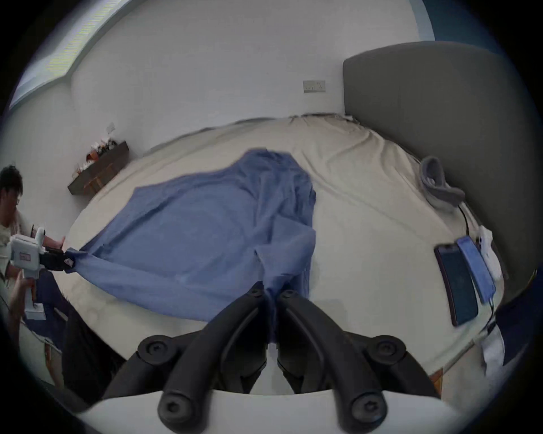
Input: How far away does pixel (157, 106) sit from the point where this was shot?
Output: The z-distance from the camera to pixel (157, 106) is 39.3in.
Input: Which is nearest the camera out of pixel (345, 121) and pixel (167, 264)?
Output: Weighing pixel (345, 121) against pixel (167, 264) for camera distance, the nearer is pixel (167, 264).
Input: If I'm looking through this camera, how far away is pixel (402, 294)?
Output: In this image, the depth of pixel (402, 294) is roughly 6.5in.
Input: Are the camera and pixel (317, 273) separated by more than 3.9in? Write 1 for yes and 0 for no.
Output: 1
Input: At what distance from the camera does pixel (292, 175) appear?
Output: The camera is separated from pixel (292, 175) by 14.8in.
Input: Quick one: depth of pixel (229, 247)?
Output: Pixel (229, 247) sits 10.1in from the camera.
